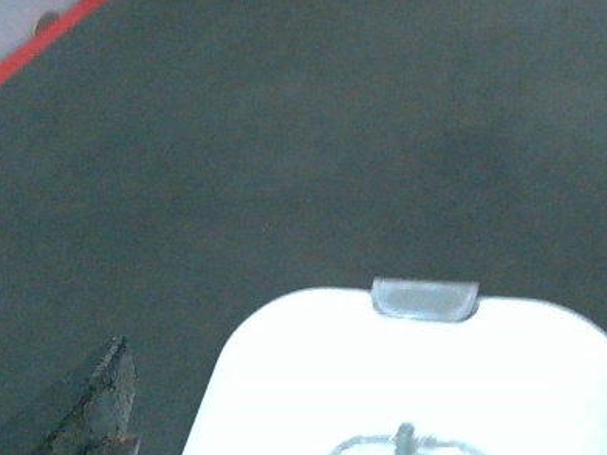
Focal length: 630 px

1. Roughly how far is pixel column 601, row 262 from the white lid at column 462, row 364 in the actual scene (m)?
0.144
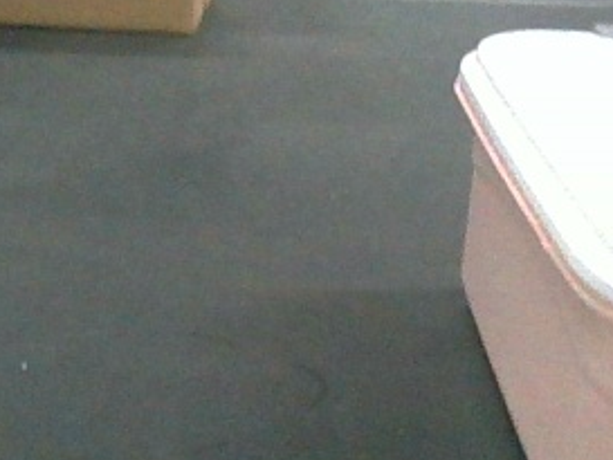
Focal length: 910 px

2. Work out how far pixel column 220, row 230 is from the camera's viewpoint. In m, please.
0.683
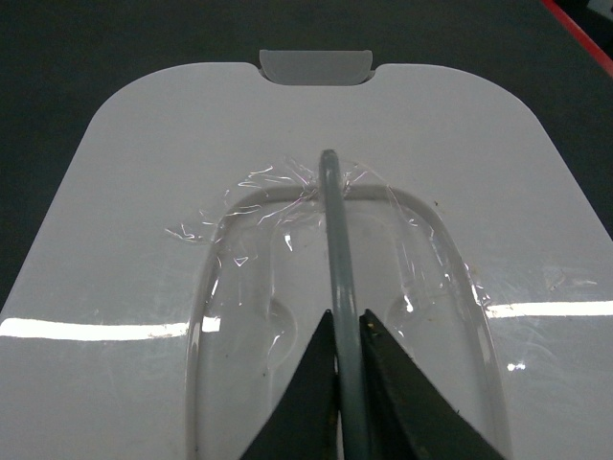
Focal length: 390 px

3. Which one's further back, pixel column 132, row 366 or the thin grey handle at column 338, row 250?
pixel column 132, row 366
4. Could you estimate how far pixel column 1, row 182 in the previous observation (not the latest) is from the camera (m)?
0.741
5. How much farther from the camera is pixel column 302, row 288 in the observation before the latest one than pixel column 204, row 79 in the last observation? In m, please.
0.408
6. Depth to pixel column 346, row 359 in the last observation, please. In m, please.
0.080
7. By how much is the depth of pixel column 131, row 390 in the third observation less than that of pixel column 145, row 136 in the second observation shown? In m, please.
0.760
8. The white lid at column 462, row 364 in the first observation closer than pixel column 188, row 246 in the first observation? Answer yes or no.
yes
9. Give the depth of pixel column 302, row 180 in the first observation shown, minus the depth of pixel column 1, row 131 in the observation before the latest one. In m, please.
-0.318
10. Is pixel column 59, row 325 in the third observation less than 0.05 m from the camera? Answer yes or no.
no
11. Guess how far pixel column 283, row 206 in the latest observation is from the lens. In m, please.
0.155
